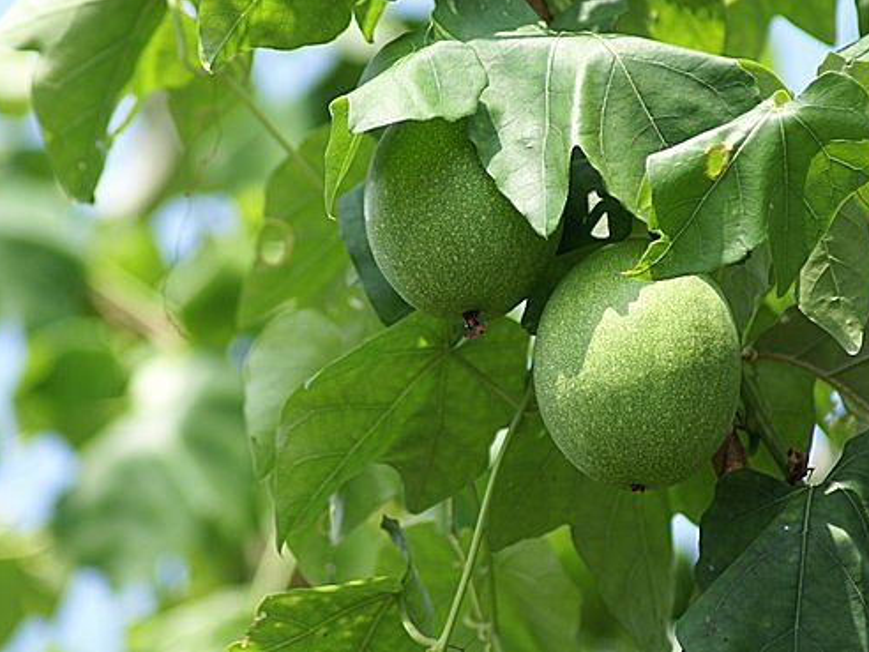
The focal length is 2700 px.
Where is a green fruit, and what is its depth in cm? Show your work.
Location: (636, 371)
Edge pixels: (606, 248), (663, 485)
Span in pixels = √((663 − 606)² + (485 − 248)²) = 244 px
Real span ≈ 7.8 cm
Distance from the camera = focal length × real span ÷ span in pixels = 2700 × 7.8 ÷ 244 = 86.3 cm
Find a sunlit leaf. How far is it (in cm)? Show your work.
Location: (400, 414)
Edge pixels: (276, 479), (525, 347)
Span in pixels = √((525 − 276)² + (479 − 347)²) = 282 px
Real span ≈ 10.5 cm
Distance from the camera = focal length × real span ÷ span in pixels = 2700 × 10.5 ÷ 282 = 100.5 cm
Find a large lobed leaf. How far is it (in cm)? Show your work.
Location: (555, 106)
Edge pixels: (332, 106), (756, 99)
Span in pixels = √((756 − 332)² + (106 − 99)²) = 424 px
Real span ≈ 13.8 cm
Distance from the camera = focal length × real span ÷ span in pixels = 2700 × 13.8 ÷ 424 = 87.9 cm
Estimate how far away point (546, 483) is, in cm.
100.1
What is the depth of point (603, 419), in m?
0.867
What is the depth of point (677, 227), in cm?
84.8
